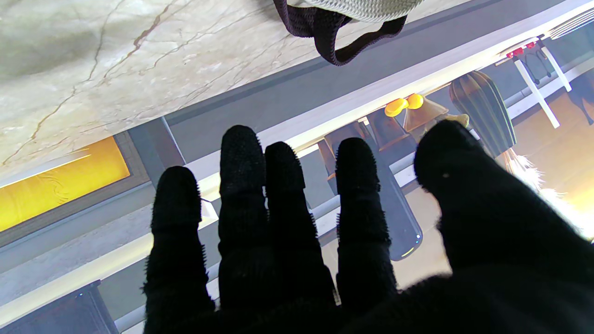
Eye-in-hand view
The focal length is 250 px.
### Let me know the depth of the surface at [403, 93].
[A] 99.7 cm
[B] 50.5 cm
B

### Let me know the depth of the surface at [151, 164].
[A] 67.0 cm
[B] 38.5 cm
B

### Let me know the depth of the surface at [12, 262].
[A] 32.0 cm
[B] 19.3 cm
A

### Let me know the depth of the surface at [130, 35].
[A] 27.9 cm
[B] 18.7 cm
B

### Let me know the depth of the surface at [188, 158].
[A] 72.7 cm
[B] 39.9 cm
B

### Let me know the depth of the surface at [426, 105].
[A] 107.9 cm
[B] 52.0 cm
B

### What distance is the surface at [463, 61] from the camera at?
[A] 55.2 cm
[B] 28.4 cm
A

